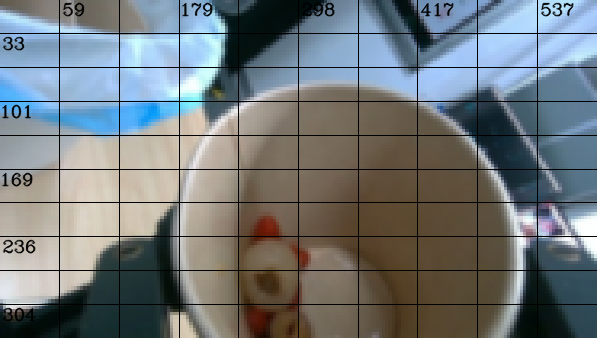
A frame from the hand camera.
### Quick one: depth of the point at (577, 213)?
187 centimeters.

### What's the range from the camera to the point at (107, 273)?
6 centimeters.

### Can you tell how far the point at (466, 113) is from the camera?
164 centimeters.

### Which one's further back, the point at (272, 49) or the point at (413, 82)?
The point at (272, 49).

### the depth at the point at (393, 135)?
10 centimeters.

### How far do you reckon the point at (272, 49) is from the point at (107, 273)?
187 centimeters.

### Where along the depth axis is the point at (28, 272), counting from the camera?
28 centimeters.

